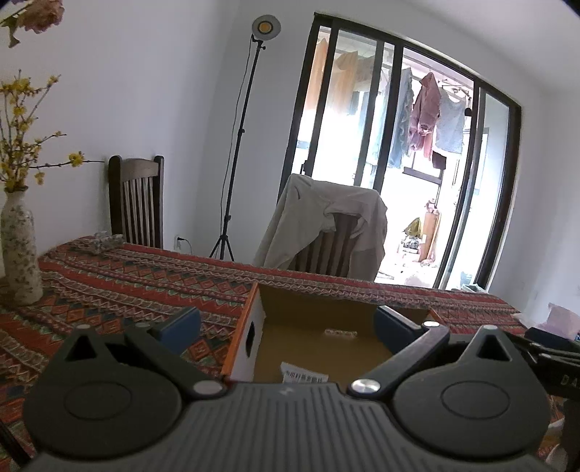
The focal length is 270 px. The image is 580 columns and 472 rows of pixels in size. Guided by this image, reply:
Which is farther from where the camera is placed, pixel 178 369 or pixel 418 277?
pixel 418 277

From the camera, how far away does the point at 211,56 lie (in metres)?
1.358

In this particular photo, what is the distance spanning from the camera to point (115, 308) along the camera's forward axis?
0.383 m

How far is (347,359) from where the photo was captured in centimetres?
39.3

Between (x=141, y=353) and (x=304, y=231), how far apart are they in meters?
1.170

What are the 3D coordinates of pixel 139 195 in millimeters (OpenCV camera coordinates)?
(-564, -177, 913)

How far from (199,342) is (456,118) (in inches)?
136.30

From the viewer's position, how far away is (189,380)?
0.198 feet

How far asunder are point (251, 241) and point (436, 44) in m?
2.341

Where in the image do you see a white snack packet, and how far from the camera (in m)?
(305, 374), 0.317 m

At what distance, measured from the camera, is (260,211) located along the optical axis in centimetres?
193.9

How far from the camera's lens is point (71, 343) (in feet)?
0.210

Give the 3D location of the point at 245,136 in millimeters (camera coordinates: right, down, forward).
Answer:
(-298, -742, 1792)

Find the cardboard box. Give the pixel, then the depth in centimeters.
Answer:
(319, 309), 45.2 centimeters

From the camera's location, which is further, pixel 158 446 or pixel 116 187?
pixel 116 187

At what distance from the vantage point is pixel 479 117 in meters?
1.911

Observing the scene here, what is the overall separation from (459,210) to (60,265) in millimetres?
2759

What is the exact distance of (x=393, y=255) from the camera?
3.730 m

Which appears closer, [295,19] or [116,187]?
[116,187]

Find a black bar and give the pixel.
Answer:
(565,378)
